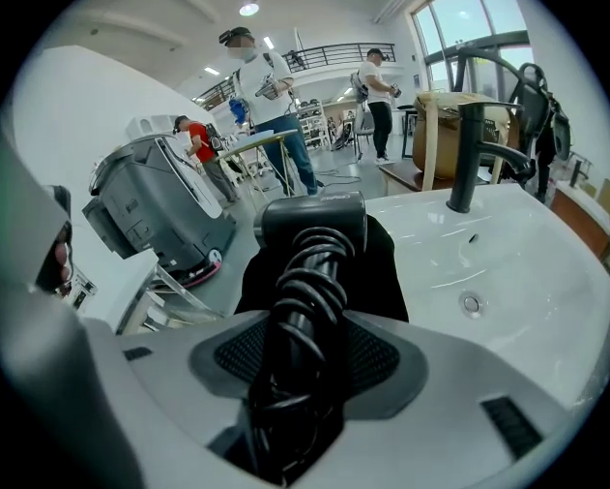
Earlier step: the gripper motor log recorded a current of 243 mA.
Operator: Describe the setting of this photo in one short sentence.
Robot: It is a bright, high-ceilinged indoor workspace with white walls and several people.
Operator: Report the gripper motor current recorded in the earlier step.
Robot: 243 mA
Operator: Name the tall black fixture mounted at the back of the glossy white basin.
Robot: a black faucet
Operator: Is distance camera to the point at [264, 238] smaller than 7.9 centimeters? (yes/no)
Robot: No
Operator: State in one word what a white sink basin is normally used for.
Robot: washing
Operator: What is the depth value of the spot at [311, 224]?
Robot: 12.7 centimeters
